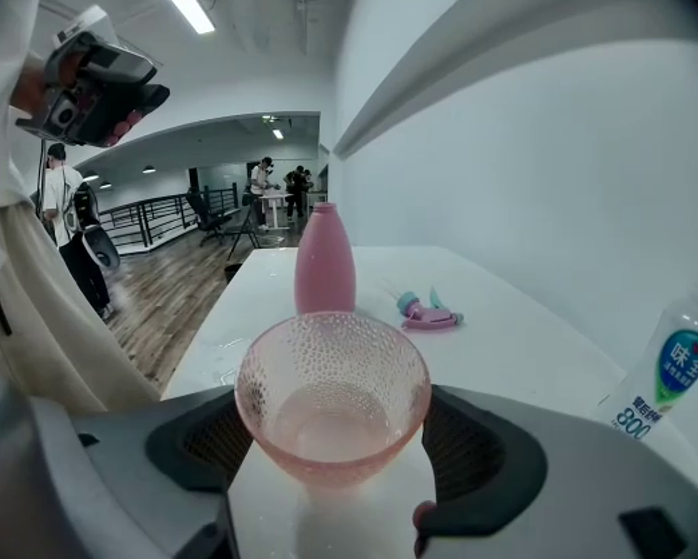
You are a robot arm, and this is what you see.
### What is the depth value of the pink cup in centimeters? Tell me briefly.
Around 10.0 centimeters.

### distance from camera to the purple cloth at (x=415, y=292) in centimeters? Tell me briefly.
I can't find the purple cloth in this picture.

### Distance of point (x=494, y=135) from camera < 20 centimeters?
No

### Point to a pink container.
(x=324, y=261)

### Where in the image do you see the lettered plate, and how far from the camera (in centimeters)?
I can't tell, because I don't see any lettered plate.

